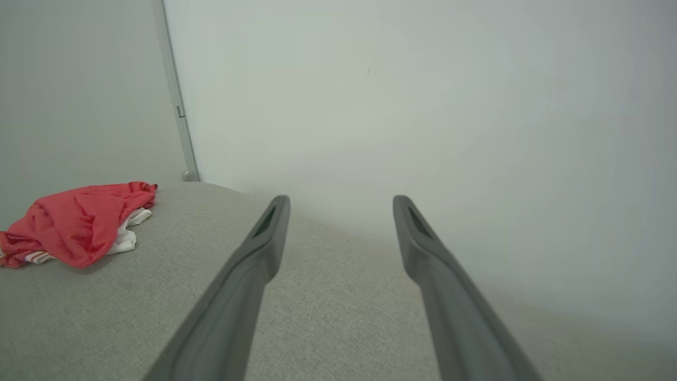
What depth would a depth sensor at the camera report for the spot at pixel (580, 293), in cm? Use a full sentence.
The range from the camera to the spot at pixel (580, 293) is 42.6 cm.
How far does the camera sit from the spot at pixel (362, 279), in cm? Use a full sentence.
Seen from the camera, the spot at pixel (362, 279) lies at a depth of 33.9 cm.
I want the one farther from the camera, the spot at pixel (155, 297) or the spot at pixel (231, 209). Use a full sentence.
Of the spot at pixel (155, 297) and the spot at pixel (231, 209), the one farther from the camera is the spot at pixel (231, 209).
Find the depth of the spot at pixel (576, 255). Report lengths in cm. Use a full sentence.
Relative to the camera, the spot at pixel (576, 255) sits at a depth of 41.2 cm.
